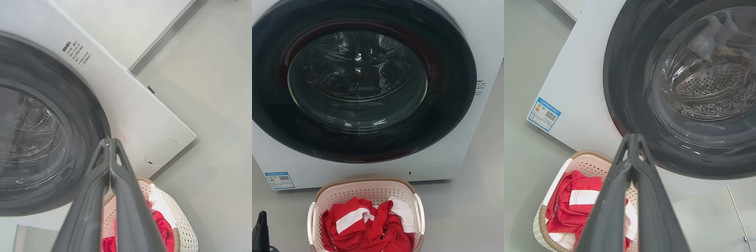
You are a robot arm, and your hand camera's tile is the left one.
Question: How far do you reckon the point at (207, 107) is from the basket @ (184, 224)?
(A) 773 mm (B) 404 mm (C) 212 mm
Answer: (B)

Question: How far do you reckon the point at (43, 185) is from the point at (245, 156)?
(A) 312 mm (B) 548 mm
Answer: (B)

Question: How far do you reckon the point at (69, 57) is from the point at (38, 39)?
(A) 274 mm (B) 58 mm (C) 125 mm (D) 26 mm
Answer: (B)

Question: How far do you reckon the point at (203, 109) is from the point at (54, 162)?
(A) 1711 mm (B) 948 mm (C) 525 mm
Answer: (C)

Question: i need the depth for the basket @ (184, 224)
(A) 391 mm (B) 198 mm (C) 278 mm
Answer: (A)

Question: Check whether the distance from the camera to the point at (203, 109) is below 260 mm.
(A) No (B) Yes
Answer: (A)

